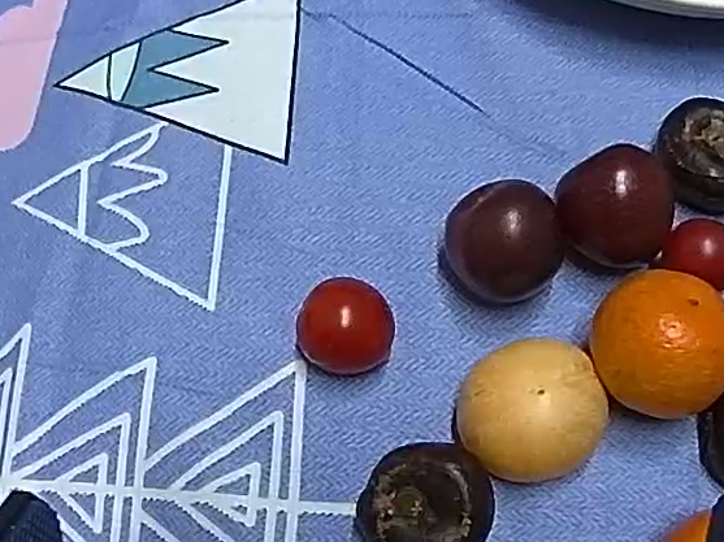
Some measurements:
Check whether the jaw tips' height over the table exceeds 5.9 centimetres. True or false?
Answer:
true
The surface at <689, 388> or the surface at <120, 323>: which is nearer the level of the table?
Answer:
Of the surface at <689, 388> and the surface at <120, 323>, the surface at <120, 323> is lower.
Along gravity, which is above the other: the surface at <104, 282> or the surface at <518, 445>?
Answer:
The one that's higher is the surface at <518, 445>.
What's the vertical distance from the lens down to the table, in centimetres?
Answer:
The camera is 25.5 centimetres above the table.
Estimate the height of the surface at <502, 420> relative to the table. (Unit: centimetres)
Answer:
The surface at <502, 420> is 2.5 centimetres above the table.
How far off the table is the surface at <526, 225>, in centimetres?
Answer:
Relative to the table, the height of the surface at <526, 225> is 3.1 centimetres.
